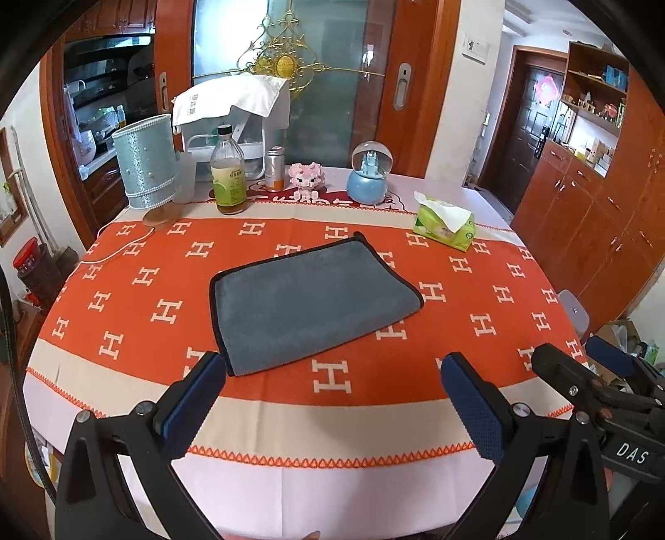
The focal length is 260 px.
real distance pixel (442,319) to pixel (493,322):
10.9 cm
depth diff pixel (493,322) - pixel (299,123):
-32.3 cm
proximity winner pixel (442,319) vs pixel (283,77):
pixel (442,319)
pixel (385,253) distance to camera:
48.2 cm
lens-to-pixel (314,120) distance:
70.4 cm
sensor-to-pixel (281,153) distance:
55.3 cm
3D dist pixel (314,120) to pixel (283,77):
18.3 cm
